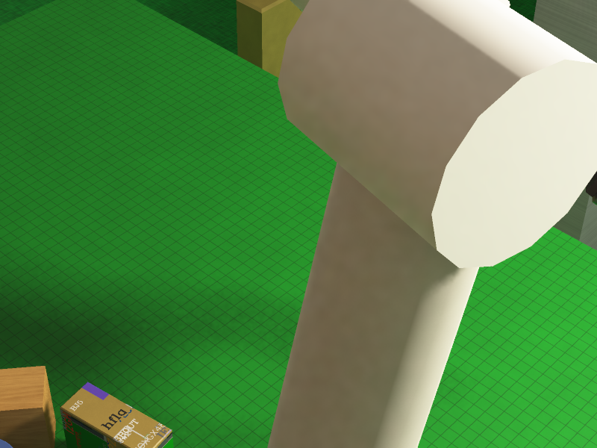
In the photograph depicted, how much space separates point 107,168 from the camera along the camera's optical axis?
1150 millimetres

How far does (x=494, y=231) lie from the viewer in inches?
18.93

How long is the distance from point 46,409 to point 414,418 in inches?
15.12

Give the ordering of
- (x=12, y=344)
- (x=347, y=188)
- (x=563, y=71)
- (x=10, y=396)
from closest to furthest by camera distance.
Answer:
(x=563, y=71), (x=347, y=188), (x=10, y=396), (x=12, y=344)

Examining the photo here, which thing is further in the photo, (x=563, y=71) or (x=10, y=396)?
(x=10, y=396)

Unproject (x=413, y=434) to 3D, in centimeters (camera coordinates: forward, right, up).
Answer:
(57.5, 5.7, -10.3)

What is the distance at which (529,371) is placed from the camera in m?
0.96

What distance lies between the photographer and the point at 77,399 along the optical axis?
2.751ft

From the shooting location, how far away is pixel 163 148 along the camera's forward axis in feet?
3.85

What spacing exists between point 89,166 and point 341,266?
0.68m

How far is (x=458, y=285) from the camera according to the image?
1.706ft

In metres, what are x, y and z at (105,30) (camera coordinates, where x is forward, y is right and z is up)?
(1.340, -0.220, 0.220)

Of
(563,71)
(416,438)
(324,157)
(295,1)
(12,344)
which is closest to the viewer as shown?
(563,71)

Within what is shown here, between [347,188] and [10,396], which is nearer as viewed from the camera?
[347,188]

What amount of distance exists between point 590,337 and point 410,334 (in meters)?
0.50

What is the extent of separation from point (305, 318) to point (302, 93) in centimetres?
11.5

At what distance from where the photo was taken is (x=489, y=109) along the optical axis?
43.2 cm

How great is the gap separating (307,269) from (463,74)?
2.004 feet

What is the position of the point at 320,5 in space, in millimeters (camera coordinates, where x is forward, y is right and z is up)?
(492, 9, 92)

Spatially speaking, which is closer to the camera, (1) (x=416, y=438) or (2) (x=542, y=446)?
(1) (x=416, y=438)

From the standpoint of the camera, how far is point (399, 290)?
0.51 meters

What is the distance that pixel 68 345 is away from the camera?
972 mm
